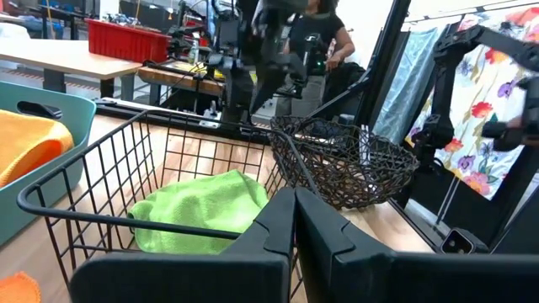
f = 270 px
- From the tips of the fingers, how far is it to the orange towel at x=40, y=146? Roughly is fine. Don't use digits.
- Three hundred fifty-two millimetres.
